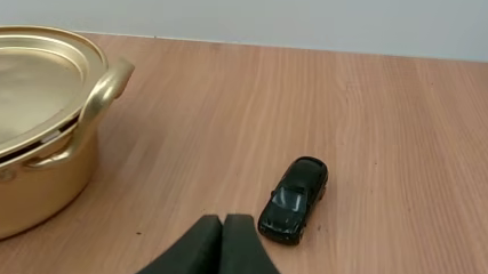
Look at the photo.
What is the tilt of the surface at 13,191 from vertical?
12°
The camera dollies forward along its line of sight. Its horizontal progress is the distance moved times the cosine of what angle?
38°
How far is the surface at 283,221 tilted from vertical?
77°
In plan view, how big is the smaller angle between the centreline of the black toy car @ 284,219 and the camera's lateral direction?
61°
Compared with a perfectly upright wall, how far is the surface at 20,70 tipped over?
78°
